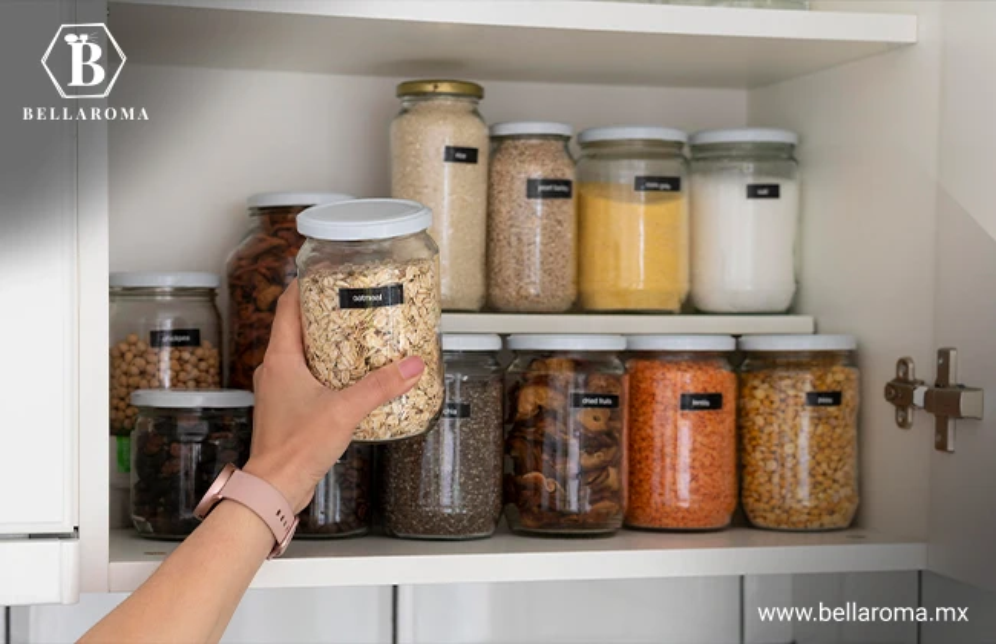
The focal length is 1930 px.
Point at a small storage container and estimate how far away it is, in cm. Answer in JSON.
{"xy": [374, 304], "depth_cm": 119.2}
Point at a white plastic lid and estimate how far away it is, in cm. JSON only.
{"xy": [363, 220], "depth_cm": 121.5}
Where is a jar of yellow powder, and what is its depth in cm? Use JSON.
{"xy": [633, 220], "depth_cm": 147.5}
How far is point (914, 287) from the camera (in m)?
1.42
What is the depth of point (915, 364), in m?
1.42
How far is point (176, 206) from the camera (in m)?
1.51
